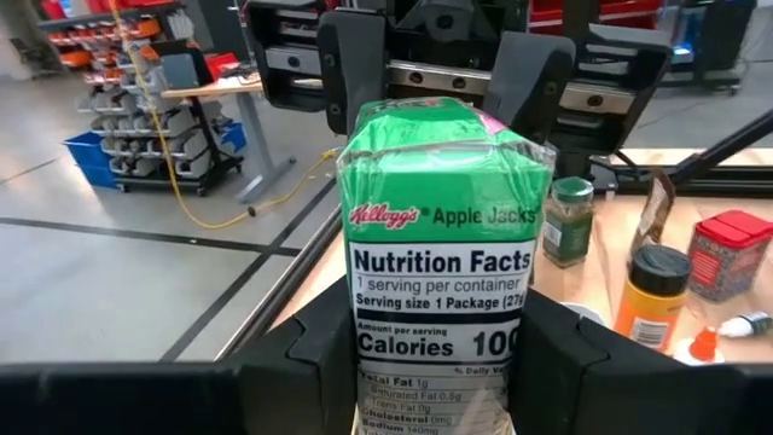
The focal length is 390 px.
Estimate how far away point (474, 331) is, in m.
0.076
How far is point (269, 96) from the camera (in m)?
0.203
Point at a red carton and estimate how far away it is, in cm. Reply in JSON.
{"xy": [731, 236], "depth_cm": 38.8}
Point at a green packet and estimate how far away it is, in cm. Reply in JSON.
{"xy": [443, 177], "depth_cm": 6.7}
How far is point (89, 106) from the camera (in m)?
2.673
